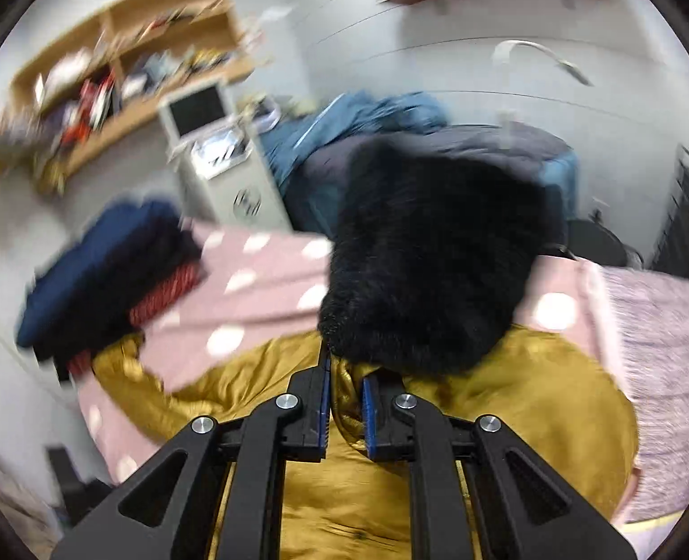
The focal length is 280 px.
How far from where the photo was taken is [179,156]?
40.91 inches

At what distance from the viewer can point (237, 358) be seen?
1.179 ft

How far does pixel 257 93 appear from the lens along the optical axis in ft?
5.884

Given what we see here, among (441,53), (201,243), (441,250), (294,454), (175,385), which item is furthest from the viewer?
(441,53)

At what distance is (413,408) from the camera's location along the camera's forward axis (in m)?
0.074

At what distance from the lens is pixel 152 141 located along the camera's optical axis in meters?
1.058

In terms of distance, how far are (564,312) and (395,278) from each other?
1.170 ft

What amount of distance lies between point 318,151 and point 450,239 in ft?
4.754

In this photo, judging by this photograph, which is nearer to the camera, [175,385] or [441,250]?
[441,250]

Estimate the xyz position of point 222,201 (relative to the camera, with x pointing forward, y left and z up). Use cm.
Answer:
(116.6, 57.3, 36.8)

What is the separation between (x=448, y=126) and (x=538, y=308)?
4.209 feet

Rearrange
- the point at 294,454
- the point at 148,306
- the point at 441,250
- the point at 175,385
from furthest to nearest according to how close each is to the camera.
1. the point at 148,306
2. the point at 175,385
3. the point at 441,250
4. the point at 294,454

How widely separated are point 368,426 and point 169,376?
466mm

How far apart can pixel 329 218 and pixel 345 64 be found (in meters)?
1.323

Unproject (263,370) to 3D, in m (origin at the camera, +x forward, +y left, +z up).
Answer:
(0.341, 0.107, -0.121)

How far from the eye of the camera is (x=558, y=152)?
61.7 centimetres

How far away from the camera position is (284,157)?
4.546 feet

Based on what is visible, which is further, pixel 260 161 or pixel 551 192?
pixel 260 161

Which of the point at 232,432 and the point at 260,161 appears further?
the point at 260,161

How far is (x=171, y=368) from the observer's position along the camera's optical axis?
406mm

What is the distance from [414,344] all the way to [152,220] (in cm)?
59.3

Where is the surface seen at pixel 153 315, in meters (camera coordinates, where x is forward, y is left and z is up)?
(0.541, 0.456, -0.087)

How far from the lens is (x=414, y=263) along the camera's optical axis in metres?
0.092
